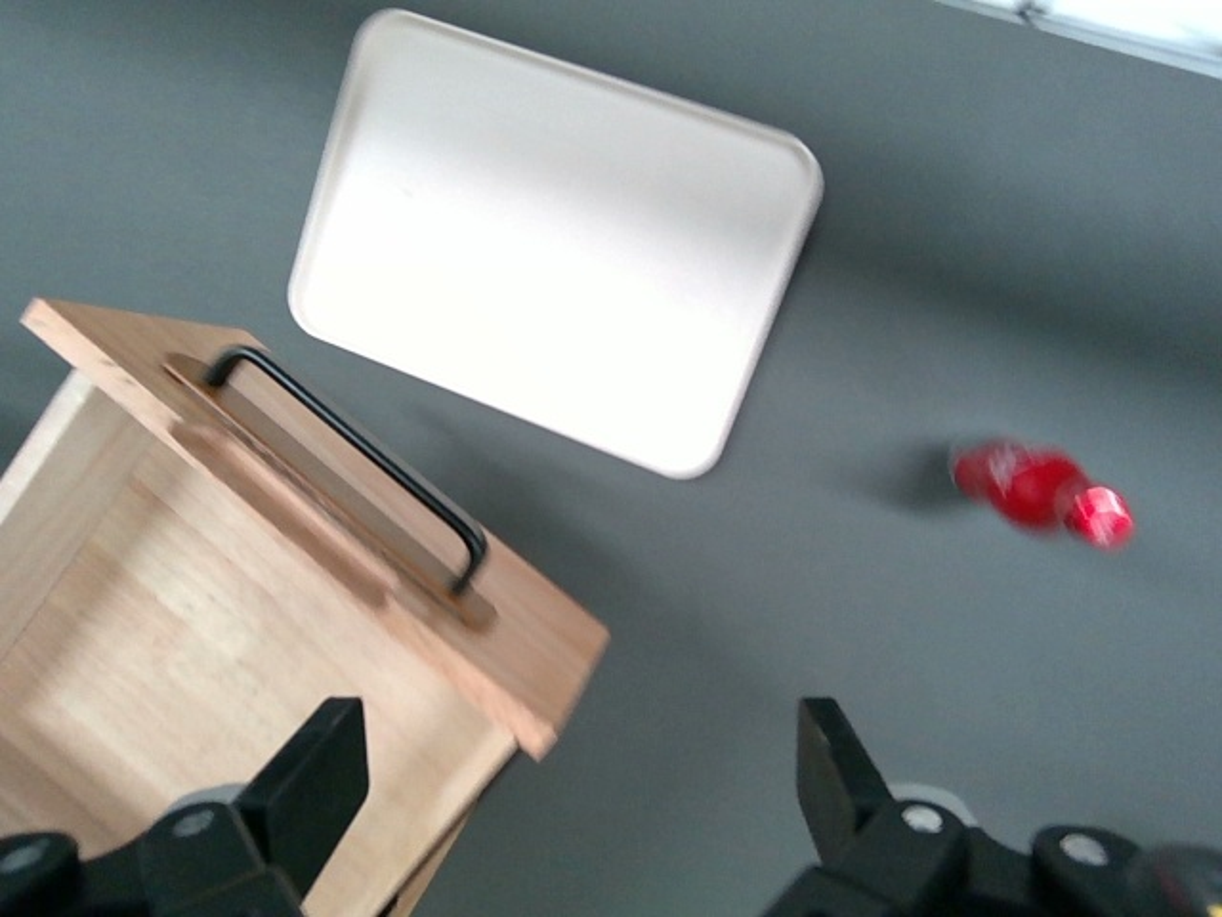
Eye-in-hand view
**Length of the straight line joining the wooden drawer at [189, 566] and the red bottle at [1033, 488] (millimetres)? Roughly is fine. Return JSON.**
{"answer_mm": 510}

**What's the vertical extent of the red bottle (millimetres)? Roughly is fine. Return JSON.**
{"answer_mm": 192}

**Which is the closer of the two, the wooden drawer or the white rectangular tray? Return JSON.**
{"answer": "wooden drawer"}

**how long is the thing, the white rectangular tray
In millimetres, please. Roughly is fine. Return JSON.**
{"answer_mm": 394}

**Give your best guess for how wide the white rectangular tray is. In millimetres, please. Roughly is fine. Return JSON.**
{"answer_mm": 276}

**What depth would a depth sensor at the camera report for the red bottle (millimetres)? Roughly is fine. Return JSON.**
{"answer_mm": 432}

